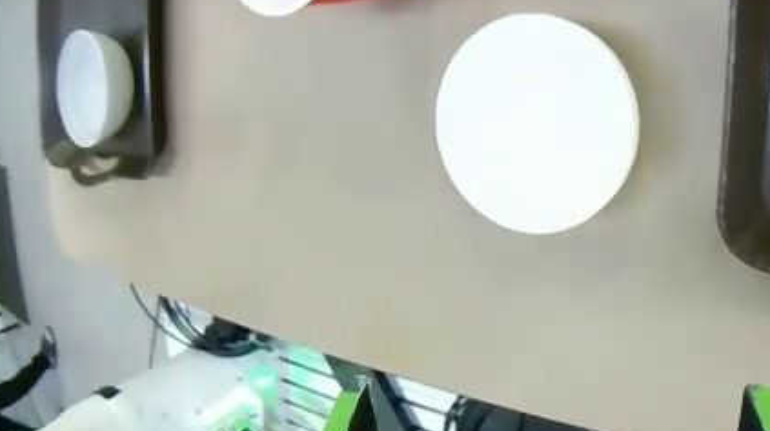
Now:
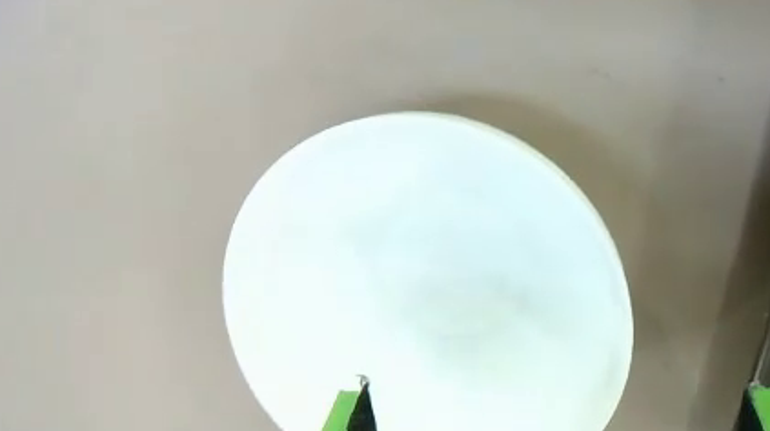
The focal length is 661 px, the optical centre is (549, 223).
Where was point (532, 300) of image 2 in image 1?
[584, 98]
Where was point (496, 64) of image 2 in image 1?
[579, 3]
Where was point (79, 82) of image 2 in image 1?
[354, 42]
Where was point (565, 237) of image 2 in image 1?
[595, 62]
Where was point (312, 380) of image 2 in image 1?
[480, 162]
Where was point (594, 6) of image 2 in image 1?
out of view
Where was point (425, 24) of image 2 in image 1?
out of view
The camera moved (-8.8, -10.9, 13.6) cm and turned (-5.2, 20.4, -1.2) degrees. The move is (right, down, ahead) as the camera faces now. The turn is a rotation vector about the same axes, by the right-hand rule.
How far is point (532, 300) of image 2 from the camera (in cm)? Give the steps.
In image 1: (584, 98)
Lens distortion: small
Corrected for the turn = (584, 98) rotated by (5.2, -20.4, 1.2) degrees = (344, 25)
Parallax in y = 25 - 300 = -275 px
Pixels from centre = 25 - 223 = -198 px
Depth = (focal length * move down - pixels from centre * move ahead) / parallax = (661 * (-10.9) - (-198) * 13.6) / (-275) = (-7204.9 - (-2692.8)) / (-275) = -4512.1 / (-275) = 16.4 cm
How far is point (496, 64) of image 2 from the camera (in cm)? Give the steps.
In image 1: (579, 3)
Lens distortion: too large to triangulate
Estimated depth: about 19.4 cm
